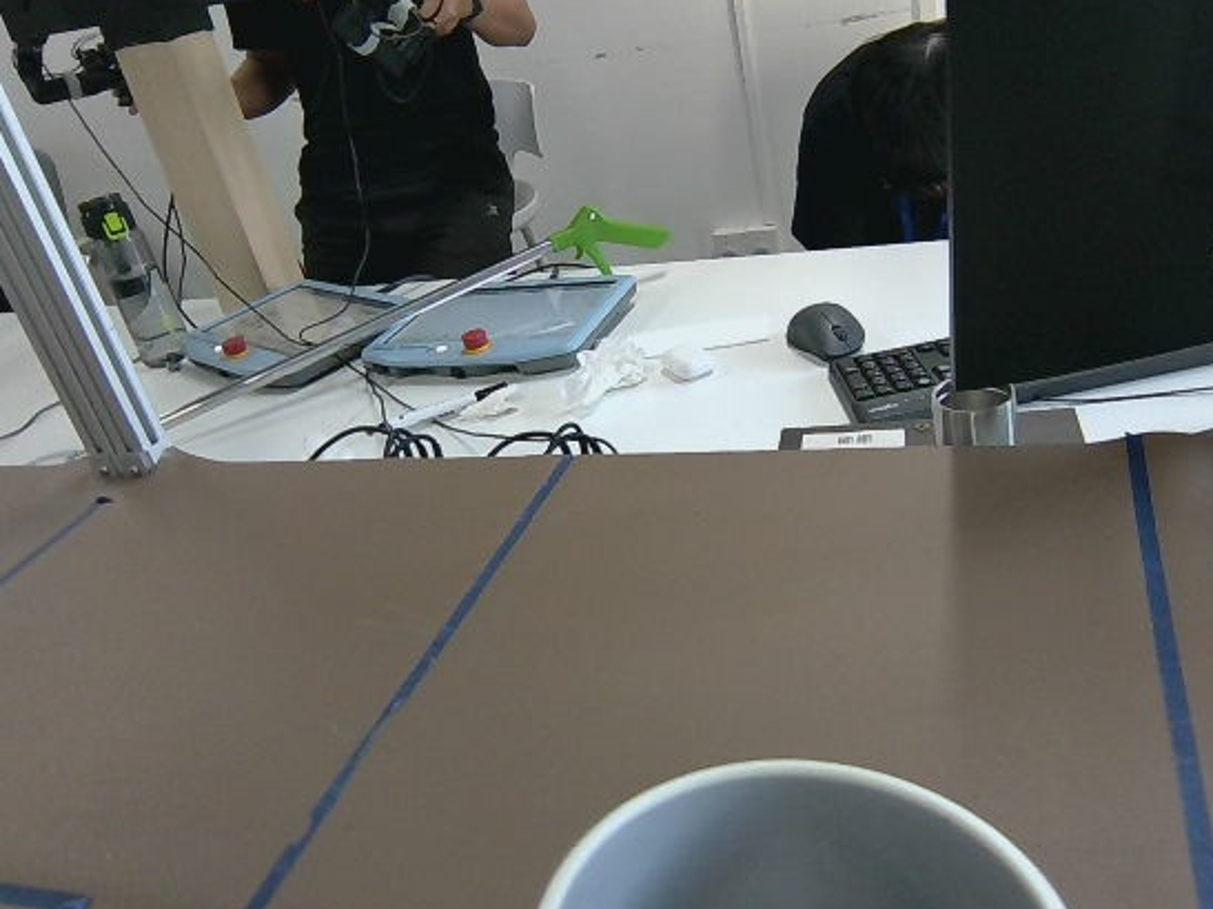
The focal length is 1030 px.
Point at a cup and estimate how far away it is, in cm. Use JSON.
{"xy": [786, 863], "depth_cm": 16.8}
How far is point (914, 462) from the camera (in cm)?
69.2
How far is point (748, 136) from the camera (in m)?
2.563
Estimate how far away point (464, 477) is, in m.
0.783
